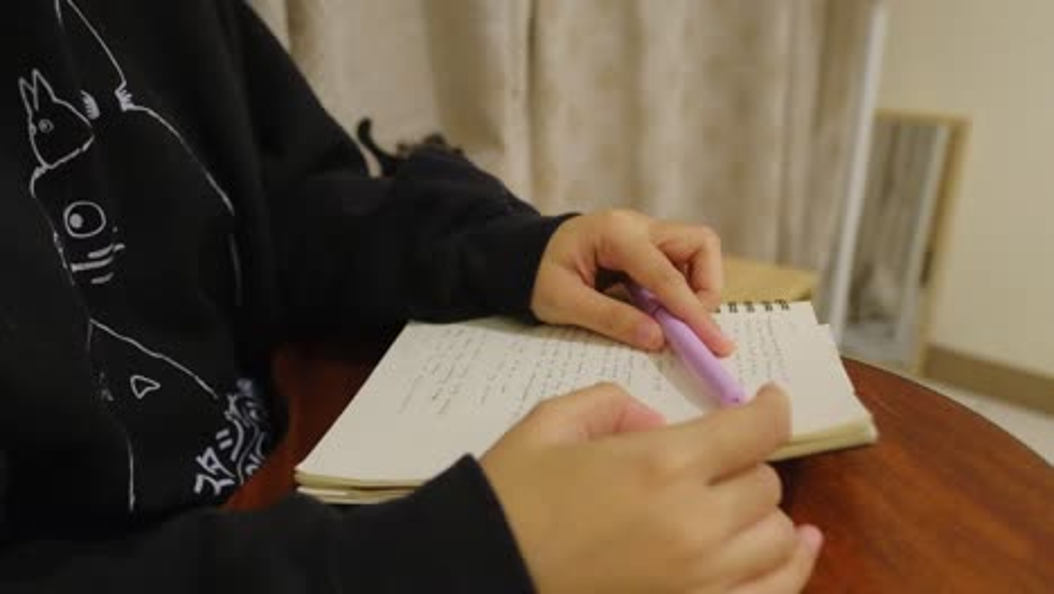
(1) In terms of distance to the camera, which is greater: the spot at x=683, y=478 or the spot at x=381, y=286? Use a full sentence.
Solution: Seen from the camera, of the spot at x=683, y=478 and the spot at x=381, y=286 the further one is the spot at x=381, y=286.
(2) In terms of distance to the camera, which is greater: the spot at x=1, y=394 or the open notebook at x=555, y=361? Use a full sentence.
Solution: Seen from the camera, of the spot at x=1, y=394 and the open notebook at x=555, y=361 the further one is the open notebook at x=555, y=361.
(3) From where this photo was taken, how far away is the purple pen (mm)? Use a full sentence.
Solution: From the viewpoint of this photo, the purple pen is 558 millimeters away.
